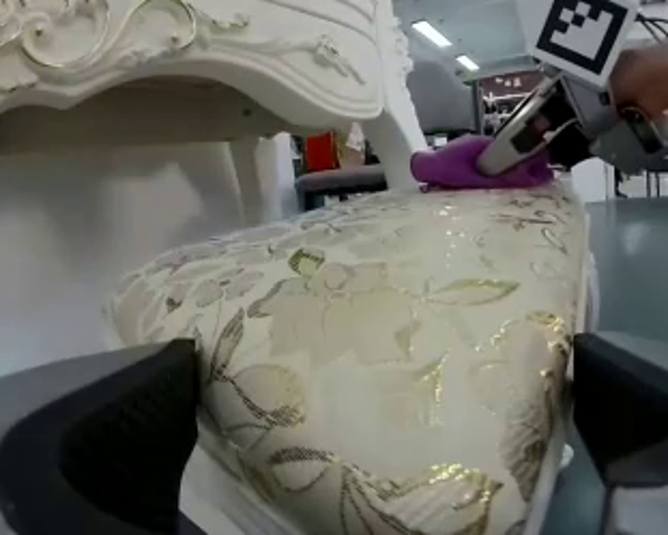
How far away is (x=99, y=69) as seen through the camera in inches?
5.50

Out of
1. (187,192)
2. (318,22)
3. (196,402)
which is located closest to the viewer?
(196,402)

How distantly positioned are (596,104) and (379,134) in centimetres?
30.5

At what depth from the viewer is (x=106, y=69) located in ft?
0.468

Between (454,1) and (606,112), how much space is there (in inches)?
173.39

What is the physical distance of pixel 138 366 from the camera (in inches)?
3.91

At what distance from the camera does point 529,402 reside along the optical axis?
0.232ft

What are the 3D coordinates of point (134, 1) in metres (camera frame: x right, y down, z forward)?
(-0.126, -0.145, 0.138)

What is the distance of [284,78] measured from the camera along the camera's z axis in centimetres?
23.5

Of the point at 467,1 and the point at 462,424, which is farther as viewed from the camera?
the point at 467,1

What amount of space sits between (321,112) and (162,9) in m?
0.157

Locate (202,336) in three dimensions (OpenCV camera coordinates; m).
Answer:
(-0.050, 0.027, 0.125)

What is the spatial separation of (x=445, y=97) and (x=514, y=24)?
386.4 cm

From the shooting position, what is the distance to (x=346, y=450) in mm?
73

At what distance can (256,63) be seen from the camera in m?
0.215

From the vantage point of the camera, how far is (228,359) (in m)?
0.114

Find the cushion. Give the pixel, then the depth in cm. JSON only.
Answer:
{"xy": [372, 334], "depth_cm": 9.8}

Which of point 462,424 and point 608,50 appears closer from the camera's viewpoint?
point 462,424
